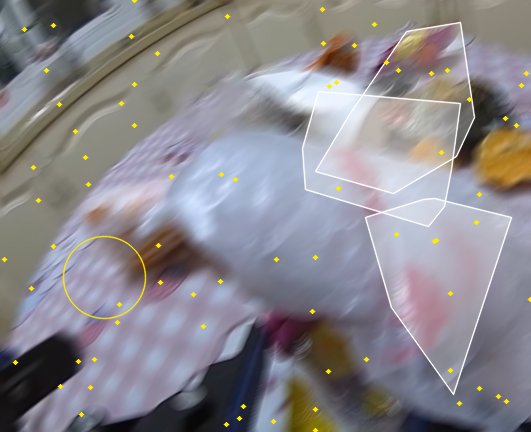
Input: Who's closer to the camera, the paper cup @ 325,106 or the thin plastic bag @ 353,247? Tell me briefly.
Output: The thin plastic bag is in front.
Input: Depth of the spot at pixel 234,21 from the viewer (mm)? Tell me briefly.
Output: The spot at pixel 234,21 sits about 1211 millimeters away.
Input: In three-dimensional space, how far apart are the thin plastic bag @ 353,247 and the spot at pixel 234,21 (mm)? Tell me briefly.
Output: Around 1377 millimeters.
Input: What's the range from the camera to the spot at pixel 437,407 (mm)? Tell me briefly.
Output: Approximately 56 millimeters.
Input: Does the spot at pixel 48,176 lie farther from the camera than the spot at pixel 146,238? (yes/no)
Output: yes
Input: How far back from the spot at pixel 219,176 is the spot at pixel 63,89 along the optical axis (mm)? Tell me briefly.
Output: 1278 millimeters.
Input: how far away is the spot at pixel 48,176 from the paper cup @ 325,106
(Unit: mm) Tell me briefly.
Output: That's roughly 1076 millimeters.
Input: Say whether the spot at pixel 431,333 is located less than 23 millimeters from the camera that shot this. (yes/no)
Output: no
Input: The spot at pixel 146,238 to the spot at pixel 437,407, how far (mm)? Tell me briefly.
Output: Best guess: 183 millimeters.
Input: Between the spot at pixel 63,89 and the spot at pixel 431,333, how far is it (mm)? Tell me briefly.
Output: Straight line: 1730 millimeters.
